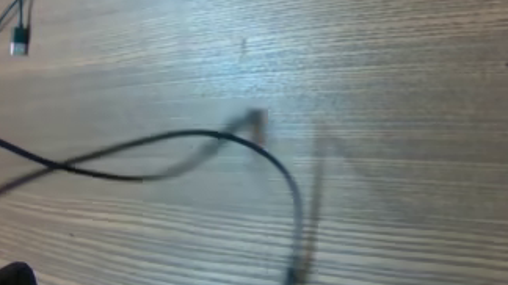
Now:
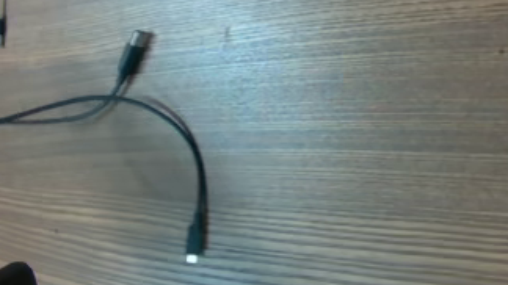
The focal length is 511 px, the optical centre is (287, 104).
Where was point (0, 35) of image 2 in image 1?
[24, 43]
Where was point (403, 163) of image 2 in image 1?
[412, 172]
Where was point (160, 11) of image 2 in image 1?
[179, 23]
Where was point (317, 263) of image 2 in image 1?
[327, 269]
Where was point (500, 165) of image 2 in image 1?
[507, 174]
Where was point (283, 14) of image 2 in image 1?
[297, 27]
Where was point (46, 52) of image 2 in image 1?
[68, 61]
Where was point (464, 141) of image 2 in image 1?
[472, 151]
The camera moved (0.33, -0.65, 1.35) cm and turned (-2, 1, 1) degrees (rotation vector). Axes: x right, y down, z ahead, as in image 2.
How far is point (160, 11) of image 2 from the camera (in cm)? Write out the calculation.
Match in image 1: (179, 23)
Lens distortion: small
With the camera's turn undone = (179, 23) rotated by (2, -1, -1) degrees = (167, 6)
Parallax in x = 167 − 160 = 7 px, too small to triangulate
Depth ≈ 40.8 cm
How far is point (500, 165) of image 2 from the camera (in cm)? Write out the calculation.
Match in image 1: (507, 174)
Lens distortion: small
With the camera's turn undone = (507, 174) rotated by (2, -1, -1) degrees = (497, 152)
Parallax in y = 152 − 165 = -13 px
Pixels from centre = 152 − 104 = 48 px
Depth = (focal length × move down − pixels from centre × move ahead) / parallax = (511 × (-0.65) − 48 × 1.35) / (-13) = (-332.15 − 64.8) / (-13) = -396.95 / (-13) = 30.5 cm
